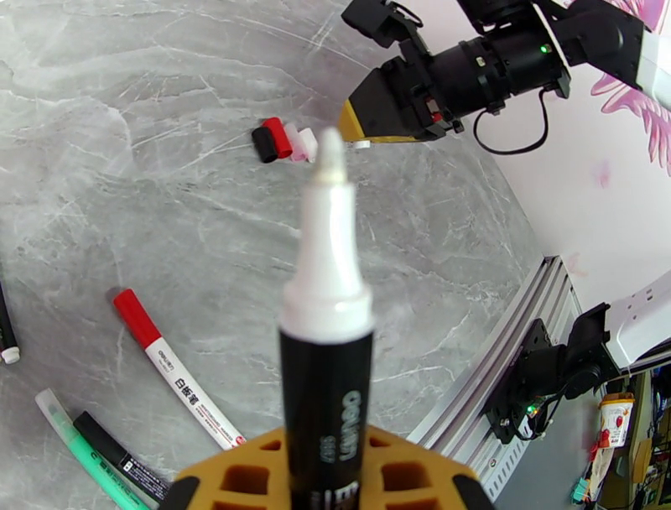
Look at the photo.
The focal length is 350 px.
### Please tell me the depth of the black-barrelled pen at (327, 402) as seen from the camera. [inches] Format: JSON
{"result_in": 2}

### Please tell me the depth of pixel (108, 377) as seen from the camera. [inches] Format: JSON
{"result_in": 7}

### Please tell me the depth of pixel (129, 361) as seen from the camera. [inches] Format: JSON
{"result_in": 8}

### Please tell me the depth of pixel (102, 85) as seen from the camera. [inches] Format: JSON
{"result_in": 9}

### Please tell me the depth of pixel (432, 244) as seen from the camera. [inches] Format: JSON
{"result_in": 15}

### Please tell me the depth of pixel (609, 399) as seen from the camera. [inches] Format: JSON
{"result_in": 20}

